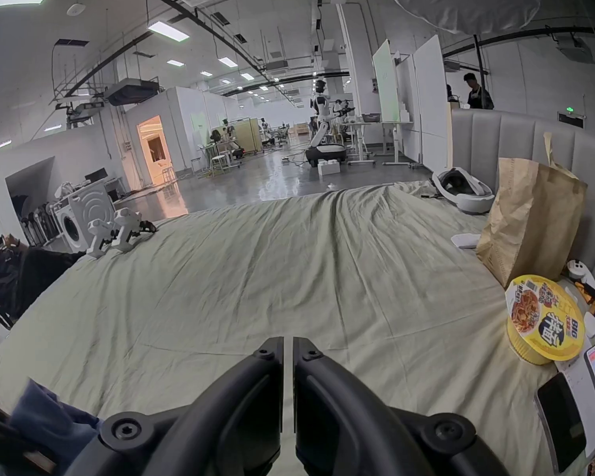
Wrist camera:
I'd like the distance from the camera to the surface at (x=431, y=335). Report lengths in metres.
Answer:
0.294
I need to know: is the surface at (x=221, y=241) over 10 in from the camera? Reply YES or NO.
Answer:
YES
